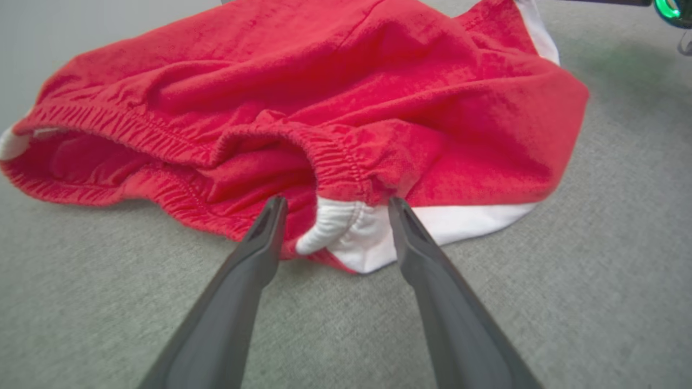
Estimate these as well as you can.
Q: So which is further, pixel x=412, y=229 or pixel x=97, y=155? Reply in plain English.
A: That would be pixel x=97, y=155.
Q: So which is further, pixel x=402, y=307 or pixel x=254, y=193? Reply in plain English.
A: That would be pixel x=254, y=193.
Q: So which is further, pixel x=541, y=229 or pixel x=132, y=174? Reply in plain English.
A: That would be pixel x=132, y=174.
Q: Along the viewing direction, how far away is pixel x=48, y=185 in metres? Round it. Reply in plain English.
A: Close to 0.14 metres.
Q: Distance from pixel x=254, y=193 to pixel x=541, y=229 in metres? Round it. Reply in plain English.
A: Just about 0.14 metres.
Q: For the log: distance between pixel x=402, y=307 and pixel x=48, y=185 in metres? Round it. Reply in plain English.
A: Looks like 0.20 metres.
